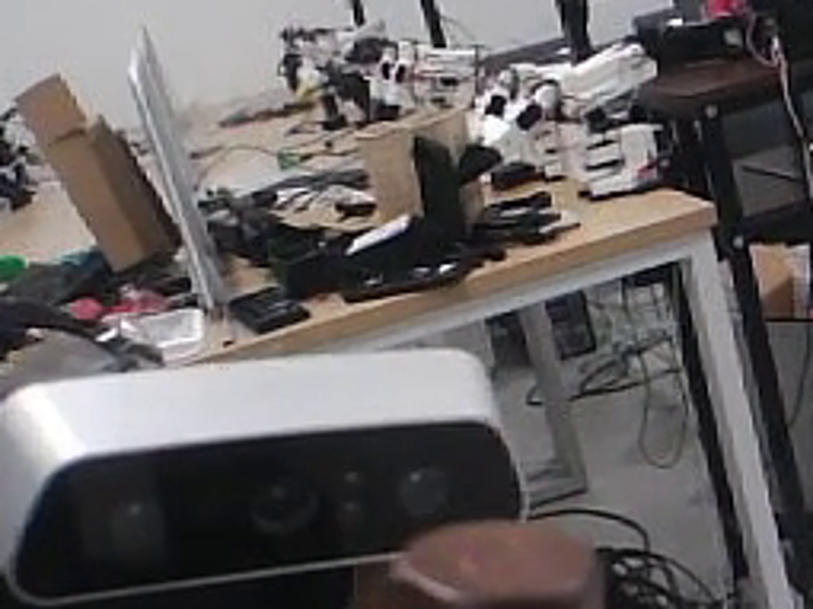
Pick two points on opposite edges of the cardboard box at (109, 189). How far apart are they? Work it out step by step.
Actual size ≈ 19.2 cm
Opposite edges: (76, 133), (149, 257)
Apparent size = sqrt((149 - 76)^2 + (257 - 133)^2) = 144 px
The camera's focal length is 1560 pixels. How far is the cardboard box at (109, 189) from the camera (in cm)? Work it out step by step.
Distance from the camera = focal length * actual size / apparent size = 1560 * 19.2 / 144 = 208.0 cm
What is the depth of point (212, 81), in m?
4.13
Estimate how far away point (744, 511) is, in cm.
203.9
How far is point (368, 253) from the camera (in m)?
1.88
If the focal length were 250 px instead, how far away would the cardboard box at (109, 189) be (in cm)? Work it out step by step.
Distance from the camera = focal length * actual size / apparent size = 250 * 19.2 / 144 = 33.3 cm
